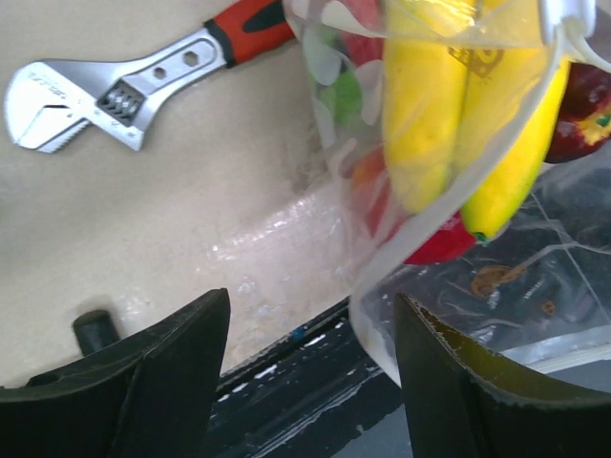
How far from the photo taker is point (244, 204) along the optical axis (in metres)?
0.29

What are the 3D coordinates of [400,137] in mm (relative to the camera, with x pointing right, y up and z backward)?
(38, 37, -164)

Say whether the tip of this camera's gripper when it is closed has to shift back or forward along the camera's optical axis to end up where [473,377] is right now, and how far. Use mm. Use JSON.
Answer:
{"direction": "back", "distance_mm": 76}

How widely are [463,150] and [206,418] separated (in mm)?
126

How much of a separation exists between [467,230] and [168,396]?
129 millimetres

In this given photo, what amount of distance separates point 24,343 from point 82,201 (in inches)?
3.76

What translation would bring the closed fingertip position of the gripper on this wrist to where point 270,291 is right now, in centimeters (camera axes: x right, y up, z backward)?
(-2.8, -2.2, -16.8)

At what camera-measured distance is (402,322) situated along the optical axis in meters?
0.13

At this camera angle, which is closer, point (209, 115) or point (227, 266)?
point (209, 115)

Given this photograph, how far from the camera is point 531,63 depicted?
0.13 m

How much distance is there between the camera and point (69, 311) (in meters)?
0.27

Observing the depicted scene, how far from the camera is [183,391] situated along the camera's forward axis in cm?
10.3

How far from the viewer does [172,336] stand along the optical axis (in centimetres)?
9.9

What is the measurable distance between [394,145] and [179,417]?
124 mm

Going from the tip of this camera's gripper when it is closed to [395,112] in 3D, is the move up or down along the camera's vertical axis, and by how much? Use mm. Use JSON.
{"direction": "up", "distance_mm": 72}

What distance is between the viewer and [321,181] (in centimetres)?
31.1

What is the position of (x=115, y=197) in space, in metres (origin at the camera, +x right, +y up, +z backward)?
(-0.118, 0.019, -0.264)

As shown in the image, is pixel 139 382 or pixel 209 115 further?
pixel 209 115

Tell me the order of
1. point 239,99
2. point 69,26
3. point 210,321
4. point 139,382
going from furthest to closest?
1. point 239,99
2. point 69,26
3. point 210,321
4. point 139,382

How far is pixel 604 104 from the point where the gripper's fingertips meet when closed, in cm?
14.5

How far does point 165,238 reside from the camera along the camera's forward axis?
280mm

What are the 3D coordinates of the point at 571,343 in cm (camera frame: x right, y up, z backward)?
(10.9, -4.7, -16.1)

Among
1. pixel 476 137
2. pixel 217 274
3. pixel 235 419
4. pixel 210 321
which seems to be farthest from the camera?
pixel 235 419

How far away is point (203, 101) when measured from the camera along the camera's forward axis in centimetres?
27.0

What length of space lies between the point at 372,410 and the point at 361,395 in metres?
0.02

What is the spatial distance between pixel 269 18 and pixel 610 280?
31.3cm

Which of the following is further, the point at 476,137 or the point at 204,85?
the point at 204,85
